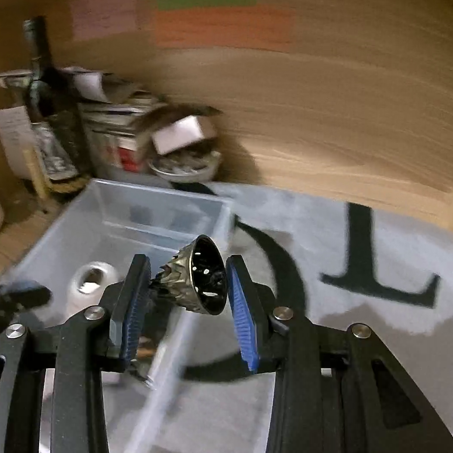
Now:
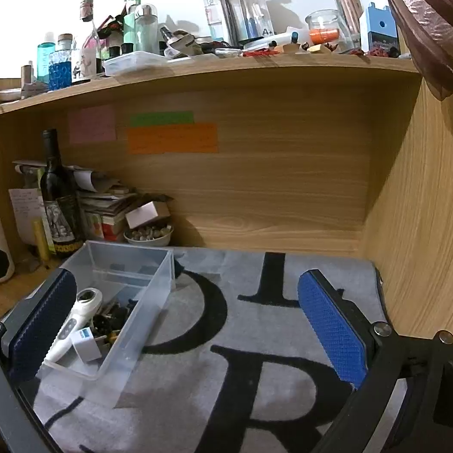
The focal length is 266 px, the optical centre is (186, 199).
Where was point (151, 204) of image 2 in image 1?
[189, 121]
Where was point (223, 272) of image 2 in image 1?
[295, 230]
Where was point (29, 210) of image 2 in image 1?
[19, 135]
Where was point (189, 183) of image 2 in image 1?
[246, 91]
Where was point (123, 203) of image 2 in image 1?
[148, 118]
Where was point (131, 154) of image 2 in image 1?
[160, 49]
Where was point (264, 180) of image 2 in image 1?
[354, 101]
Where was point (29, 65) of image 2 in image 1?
out of view
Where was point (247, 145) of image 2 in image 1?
[336, 48]
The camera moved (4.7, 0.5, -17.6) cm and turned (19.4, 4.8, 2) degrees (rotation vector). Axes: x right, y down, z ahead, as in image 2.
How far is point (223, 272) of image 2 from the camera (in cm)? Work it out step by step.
Same point in image 1: (295, 230)
Lens distortion: too large to triangulate
Estimated depth ≈ 46.8 cm
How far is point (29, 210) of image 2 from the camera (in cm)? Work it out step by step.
Same point in image 1: (19, 135)
Lens distortion: too large to triangulate
Estimated depth ≈ 55.2 cm
